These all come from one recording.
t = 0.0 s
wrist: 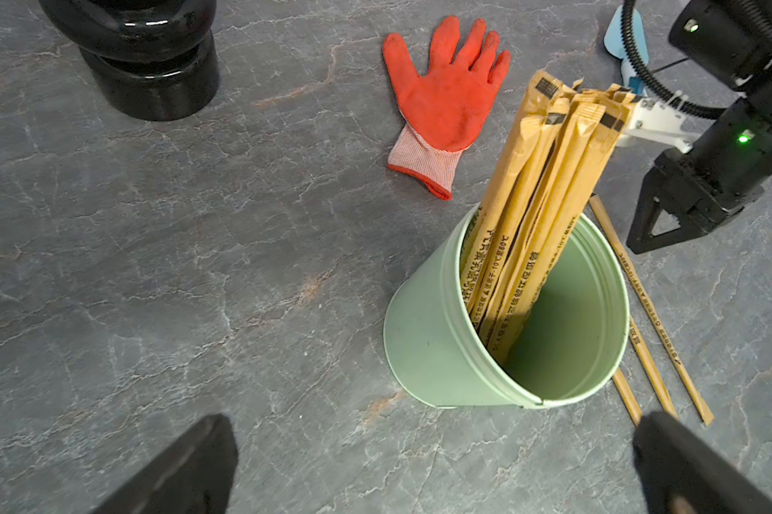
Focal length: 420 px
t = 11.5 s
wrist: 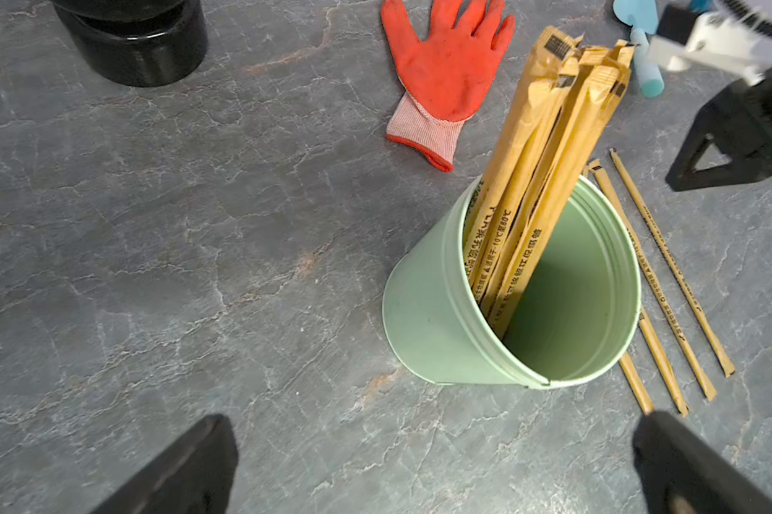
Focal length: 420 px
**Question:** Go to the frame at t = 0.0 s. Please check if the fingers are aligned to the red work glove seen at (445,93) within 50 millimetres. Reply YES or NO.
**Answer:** YES

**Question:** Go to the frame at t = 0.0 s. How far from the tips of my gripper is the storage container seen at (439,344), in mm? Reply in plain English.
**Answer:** The gap between the jaw tips and the storage container seen at (439,344) is about 128 millimetres.

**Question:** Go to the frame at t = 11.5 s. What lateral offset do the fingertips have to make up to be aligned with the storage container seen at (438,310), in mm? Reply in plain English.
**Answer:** To line the gripper up with the storage container seen at (438,310), it needs to move 6 millimetres right.

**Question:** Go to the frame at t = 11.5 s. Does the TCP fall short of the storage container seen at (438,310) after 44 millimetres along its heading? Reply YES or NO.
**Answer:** YES

